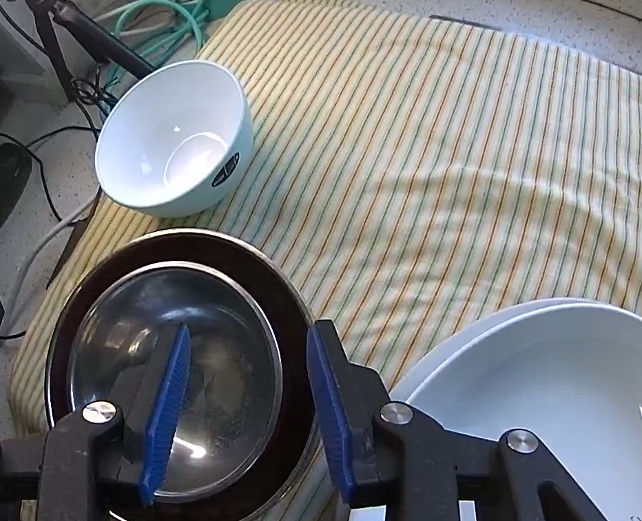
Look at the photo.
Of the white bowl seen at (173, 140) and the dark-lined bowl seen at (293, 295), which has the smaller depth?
dark-lined bowl
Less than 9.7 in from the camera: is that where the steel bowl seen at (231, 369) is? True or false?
true
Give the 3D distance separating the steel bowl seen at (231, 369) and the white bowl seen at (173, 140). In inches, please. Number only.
6.7
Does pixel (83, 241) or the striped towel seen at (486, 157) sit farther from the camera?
pixel (83, 241)
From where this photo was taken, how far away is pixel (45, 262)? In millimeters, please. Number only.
338
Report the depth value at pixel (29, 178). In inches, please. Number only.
15.3
